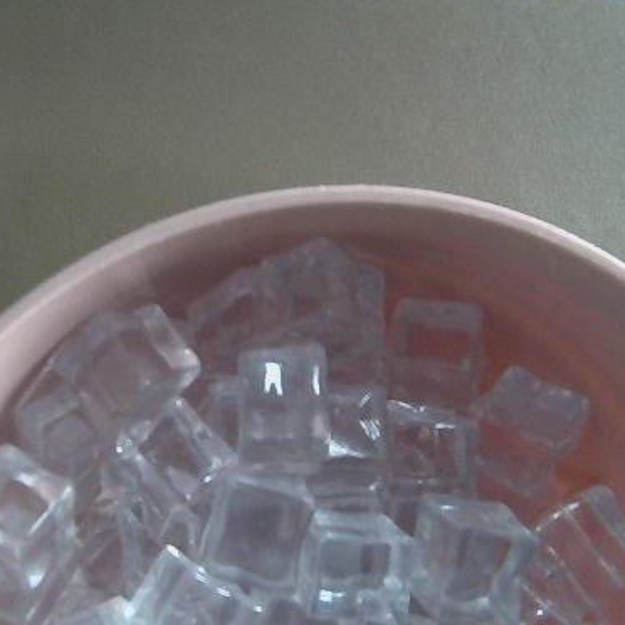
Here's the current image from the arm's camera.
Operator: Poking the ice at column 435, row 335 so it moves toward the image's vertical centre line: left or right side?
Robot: right
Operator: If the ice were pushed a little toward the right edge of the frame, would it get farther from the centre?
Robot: yes
